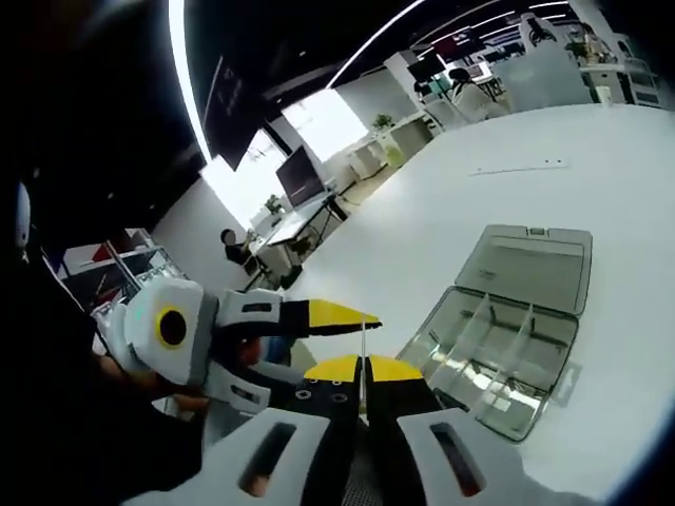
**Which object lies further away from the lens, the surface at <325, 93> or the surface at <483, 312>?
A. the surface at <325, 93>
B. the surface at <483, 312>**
A

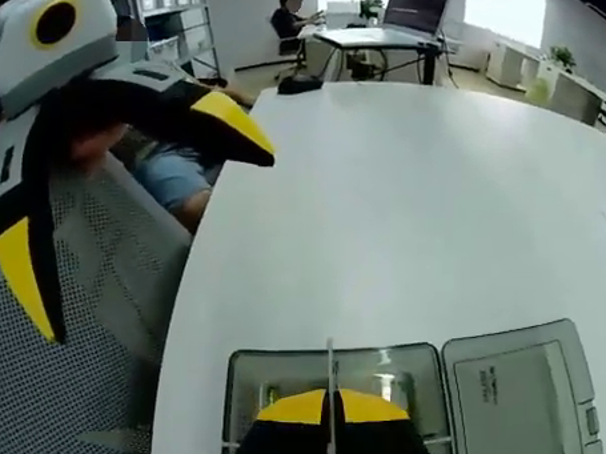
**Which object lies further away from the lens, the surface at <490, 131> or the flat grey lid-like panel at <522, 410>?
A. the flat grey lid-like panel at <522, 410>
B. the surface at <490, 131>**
B

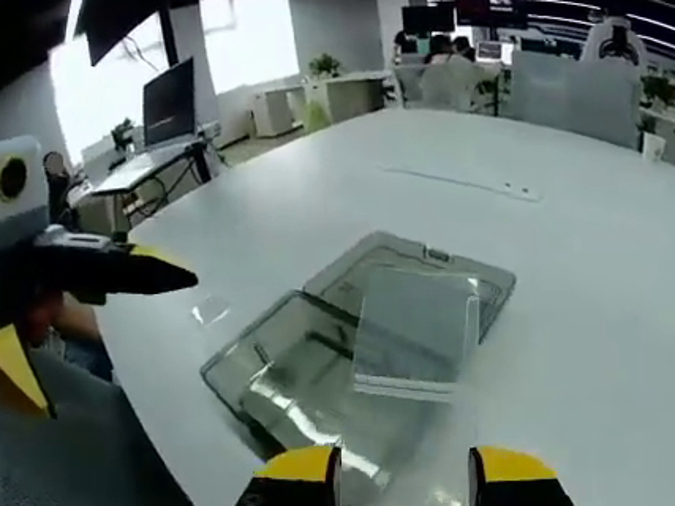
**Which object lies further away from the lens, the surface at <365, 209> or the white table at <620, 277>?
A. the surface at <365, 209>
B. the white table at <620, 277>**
A

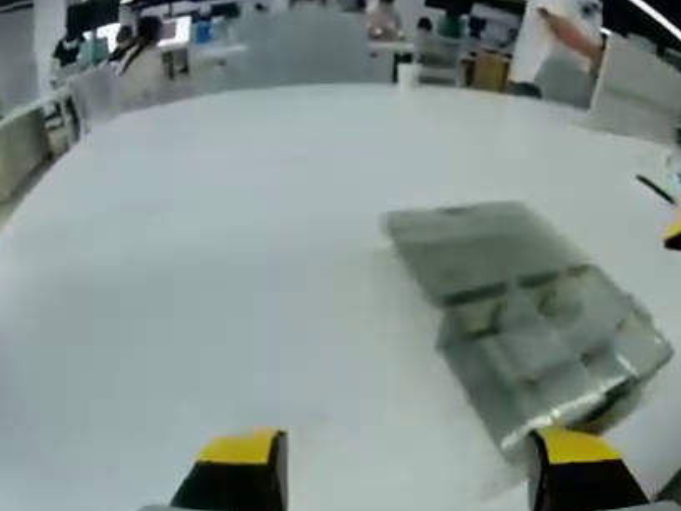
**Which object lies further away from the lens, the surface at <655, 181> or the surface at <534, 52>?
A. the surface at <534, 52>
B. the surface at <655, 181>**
A

